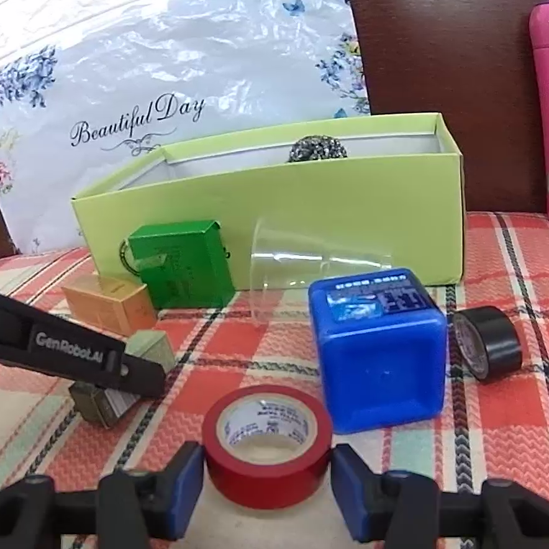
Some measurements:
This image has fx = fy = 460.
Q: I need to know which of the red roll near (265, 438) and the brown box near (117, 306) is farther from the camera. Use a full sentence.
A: Seen from the camera, of the red roll near (265, 438) and the brown box near (117, 306) the further one is the brown box.
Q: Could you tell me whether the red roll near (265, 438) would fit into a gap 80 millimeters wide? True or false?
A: true
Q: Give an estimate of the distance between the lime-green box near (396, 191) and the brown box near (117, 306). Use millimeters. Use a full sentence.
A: The distance of the lime-green box near (396, 191) from the brown box near (117, 306) is about 191 millimeters.
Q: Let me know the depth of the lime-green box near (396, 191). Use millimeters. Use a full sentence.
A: Measured from the camera, the lime-green box near (396, 191) is 253 millimeters away.
